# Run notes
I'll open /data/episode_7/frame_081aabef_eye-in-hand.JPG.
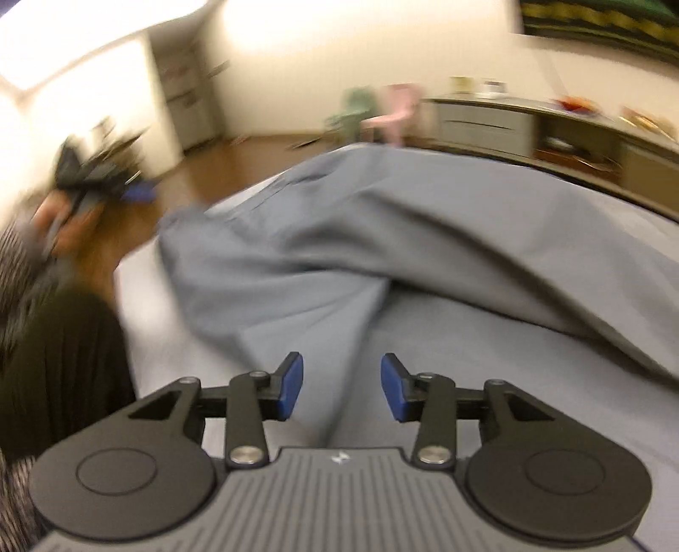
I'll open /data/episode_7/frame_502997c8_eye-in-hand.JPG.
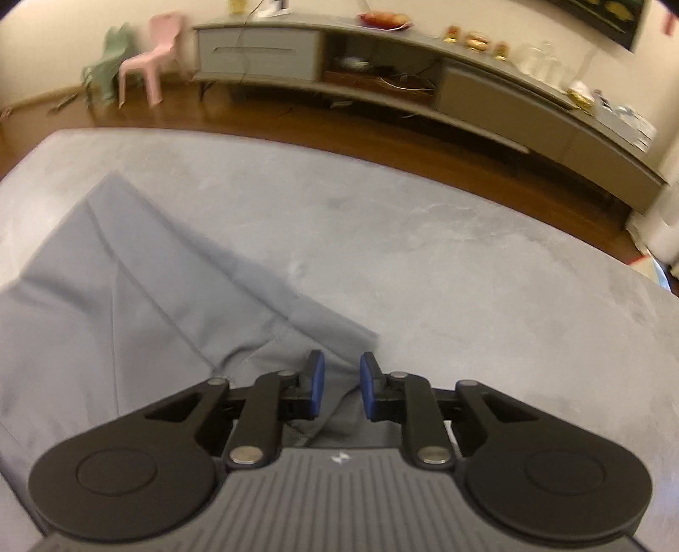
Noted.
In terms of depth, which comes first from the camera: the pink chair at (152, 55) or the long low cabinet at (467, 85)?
The long low cabinet.
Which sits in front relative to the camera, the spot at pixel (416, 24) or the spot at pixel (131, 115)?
The spot at pixel (416, 24).
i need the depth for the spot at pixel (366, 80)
1.16 m.
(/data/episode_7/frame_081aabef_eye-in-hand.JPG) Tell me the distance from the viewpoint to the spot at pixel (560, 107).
1.14 m.
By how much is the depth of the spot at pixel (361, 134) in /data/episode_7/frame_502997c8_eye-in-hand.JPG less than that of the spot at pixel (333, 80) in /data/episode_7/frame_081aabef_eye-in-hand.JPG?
1.23 m.
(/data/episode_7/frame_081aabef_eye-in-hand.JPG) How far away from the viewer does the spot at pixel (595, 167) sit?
1.03 m.
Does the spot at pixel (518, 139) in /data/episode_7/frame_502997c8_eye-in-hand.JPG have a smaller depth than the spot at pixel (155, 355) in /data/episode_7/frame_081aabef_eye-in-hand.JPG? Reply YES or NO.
NO.
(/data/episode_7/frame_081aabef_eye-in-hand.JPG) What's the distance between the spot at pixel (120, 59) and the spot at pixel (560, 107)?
4.83 m.
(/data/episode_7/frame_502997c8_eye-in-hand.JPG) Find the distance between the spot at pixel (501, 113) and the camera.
1.02 m.
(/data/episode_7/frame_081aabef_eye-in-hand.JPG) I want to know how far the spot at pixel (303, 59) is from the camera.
2.56 m.
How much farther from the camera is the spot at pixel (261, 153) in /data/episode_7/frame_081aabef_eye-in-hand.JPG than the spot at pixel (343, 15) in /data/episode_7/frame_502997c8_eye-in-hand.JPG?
1.96 m.
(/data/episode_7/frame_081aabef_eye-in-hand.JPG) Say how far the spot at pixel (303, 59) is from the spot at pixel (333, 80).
0.48 m.
